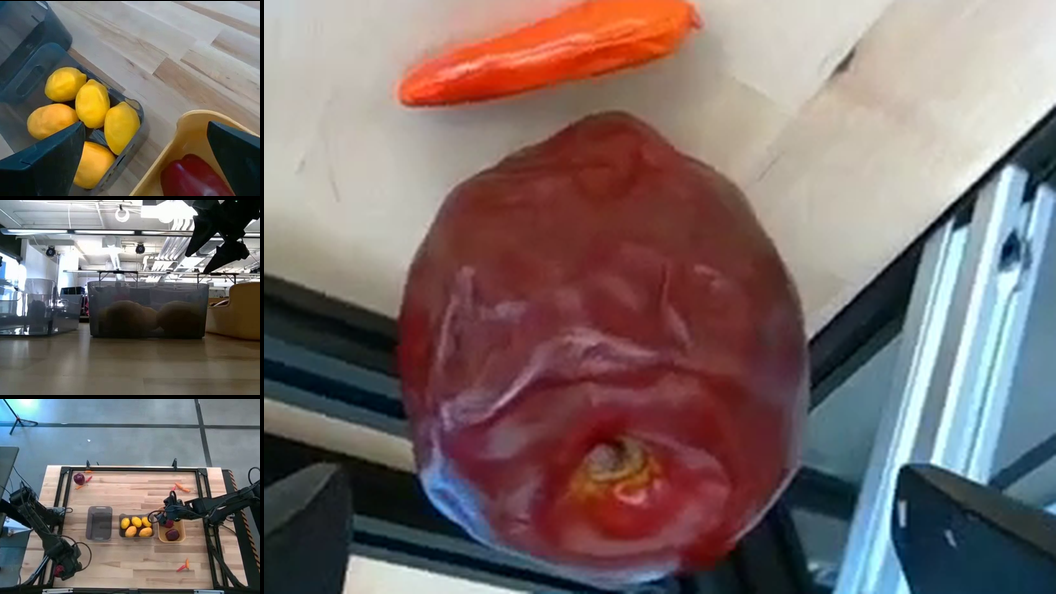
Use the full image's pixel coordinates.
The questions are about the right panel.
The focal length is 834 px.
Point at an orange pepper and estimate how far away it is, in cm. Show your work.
Pixel: (552, 45)
Edges: (398, 84), (698, 10)
Size in pixels = √((698 - 398)² + (84 - 10)²) = 309 px
Real size ≈ 6.0 cm
Depth = focal length · real size / size in pixels = 834 · 6.0 / 309 = 16.2 cm
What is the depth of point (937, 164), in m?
0.20
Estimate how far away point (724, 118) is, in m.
0.18
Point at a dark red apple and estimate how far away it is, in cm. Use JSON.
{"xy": [603, 343], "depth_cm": 12.3}
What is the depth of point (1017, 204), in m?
0.20
